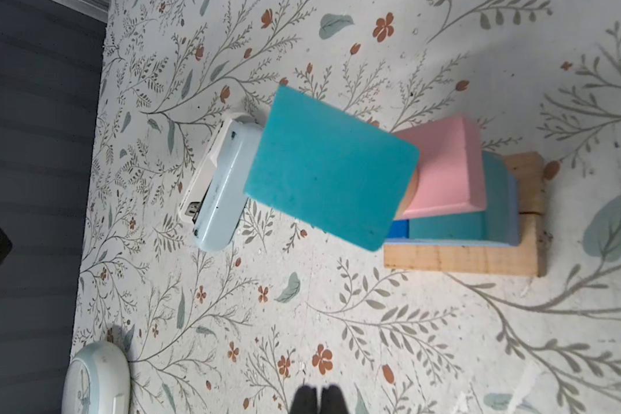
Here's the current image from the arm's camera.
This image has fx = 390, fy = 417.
1. Determine the physical width of the teal block at (331, 172). (Unit: cm)
4.0 cm
2. I want to know how far the teal block at (331, 172) is from the camera. (Unit: cm)
10.2 cm
3. For this image, determine the depth of the pink block at (450, 191). (Unit: cm)
12.7 cm
